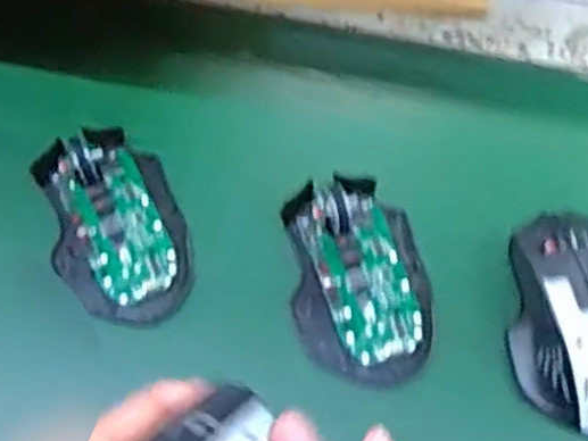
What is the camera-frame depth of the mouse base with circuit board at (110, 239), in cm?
46.0
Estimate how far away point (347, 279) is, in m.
0.43
